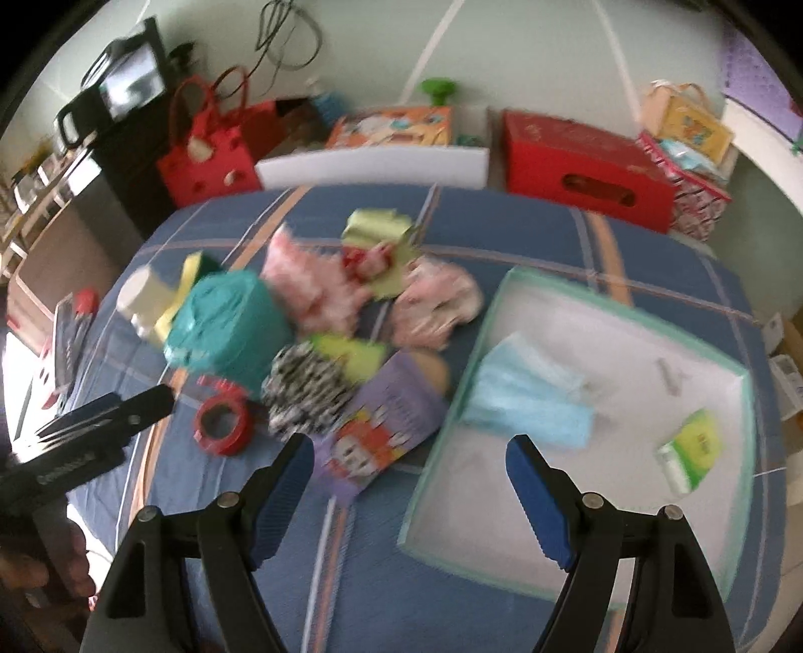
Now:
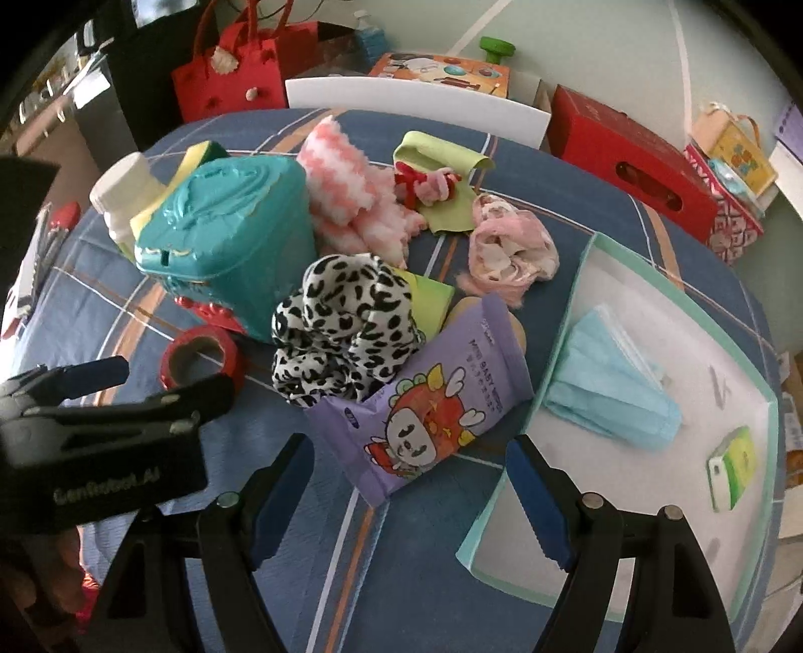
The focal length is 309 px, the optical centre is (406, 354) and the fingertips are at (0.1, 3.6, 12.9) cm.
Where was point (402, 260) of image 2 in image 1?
[348, 332]
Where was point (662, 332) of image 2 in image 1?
[596, 338]
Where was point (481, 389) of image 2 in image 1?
[402, 419]
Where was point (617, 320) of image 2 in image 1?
[531, 343]
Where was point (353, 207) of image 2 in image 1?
[307, 300]
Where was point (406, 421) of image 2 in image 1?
[346, 445]
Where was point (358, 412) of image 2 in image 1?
[317, 442]
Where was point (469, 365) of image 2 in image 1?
[389, 403]
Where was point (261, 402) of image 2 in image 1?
[266, 443]
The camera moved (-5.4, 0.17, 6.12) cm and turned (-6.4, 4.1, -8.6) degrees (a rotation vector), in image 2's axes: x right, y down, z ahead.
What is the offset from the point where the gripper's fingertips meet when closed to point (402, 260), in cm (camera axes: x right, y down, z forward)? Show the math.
Same point in image 1: (348, 332)
Lens distortion: small
Corrected for the turn = (348, 332) rotated by (6.4, -4.1, 8.6) degrees = (330, 286)
Parallax in x = 330 - 402 = -72 px
Pixels from centre = 330 - 406 = -76 px
Depth = (focal length × move right - pixels from centre × move ahead) / parallax = (309 × (-5.4) - (-76) × 6.12) / (-72) = (-1668.6 - (-465.12)) / (-72) = -1203.48 / (-72) = 16.7 cm
Right of the camera ≈ -0.3 cm
Down from the camera ≈ -5.3 cm
Offset = (right, down, depth) - fingertips = (-0.3, -5.3, 16.7) - (0.1, 3.6, 12.9) = (-0.4, -8.9, 3.8) cm
Between the fingers? no
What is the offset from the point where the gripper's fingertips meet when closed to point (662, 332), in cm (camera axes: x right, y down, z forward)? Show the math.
Same point in image 1: (596, 338)
Lens distortion: too large to triangulate
Depth by eye ≈ 18.5 cm
Right of the camera ≈ 20.6 cm
Down from the camera ≈ -1.8 cm
Offset = (right, down, depth) - fingertips = (20.6, -1.8, 18.5) - (0.1, 3.6, 12.9) = (20.5, -5.4, 5.6) cm
Between the fingers? no
